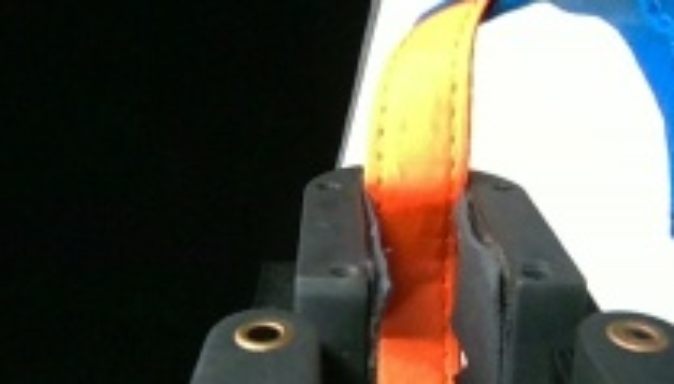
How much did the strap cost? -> I can't tell from the photo.
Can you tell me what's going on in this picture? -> A dark gripper is holding a stitched orange strap between its jaws, with some blue material and a bright white surface behind it and blackness to the left.
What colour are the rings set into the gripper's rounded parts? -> Brassy gold.
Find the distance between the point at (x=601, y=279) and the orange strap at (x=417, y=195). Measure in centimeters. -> 36.2 centimeters.
